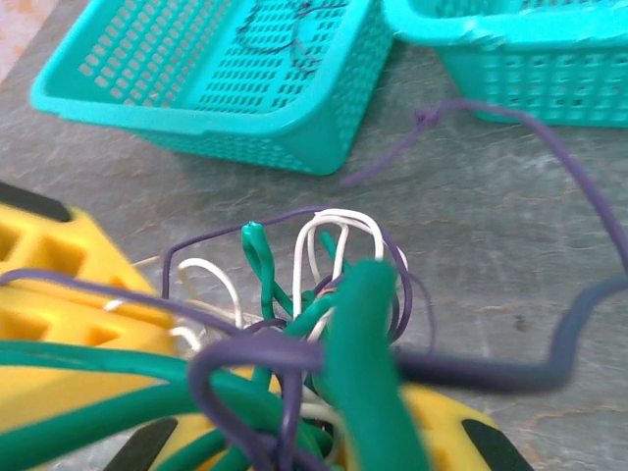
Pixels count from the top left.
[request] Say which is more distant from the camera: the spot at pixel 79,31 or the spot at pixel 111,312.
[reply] The spot at pixel 79,31
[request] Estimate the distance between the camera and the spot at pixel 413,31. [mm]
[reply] About 172 millimeters
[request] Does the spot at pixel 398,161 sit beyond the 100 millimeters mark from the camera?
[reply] Yes
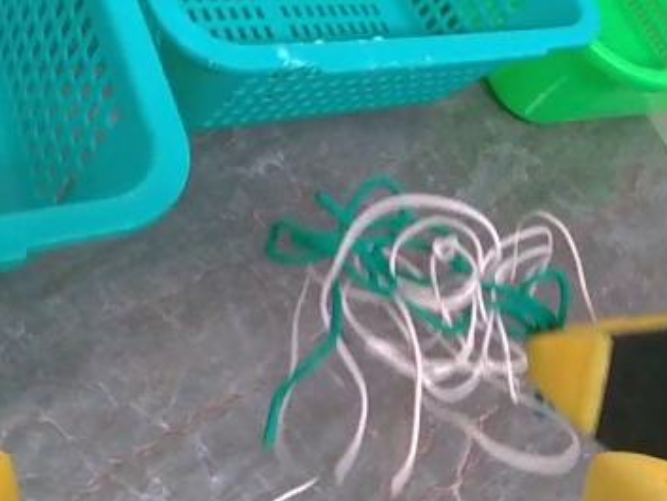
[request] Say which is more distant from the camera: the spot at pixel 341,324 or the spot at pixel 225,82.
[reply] The spot at pixel 341,324
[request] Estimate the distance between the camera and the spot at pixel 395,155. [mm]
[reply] About 449 millimeters
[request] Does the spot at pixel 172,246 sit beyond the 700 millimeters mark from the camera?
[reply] No
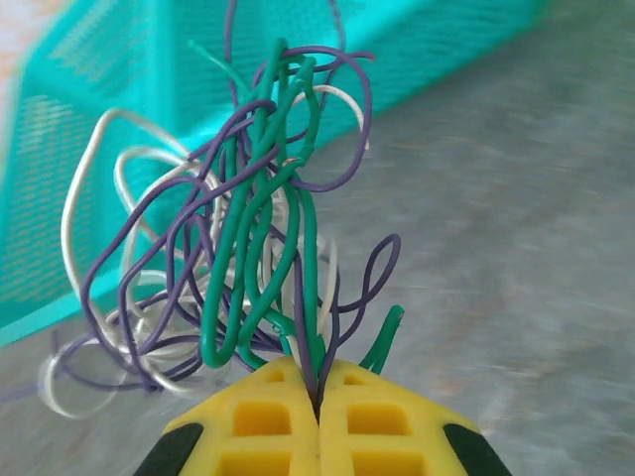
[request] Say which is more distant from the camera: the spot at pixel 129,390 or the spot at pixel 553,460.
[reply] The spot at pixel 129,390
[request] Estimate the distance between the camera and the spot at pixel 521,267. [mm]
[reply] About 209 millimeters
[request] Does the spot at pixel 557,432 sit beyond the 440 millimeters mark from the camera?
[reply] No
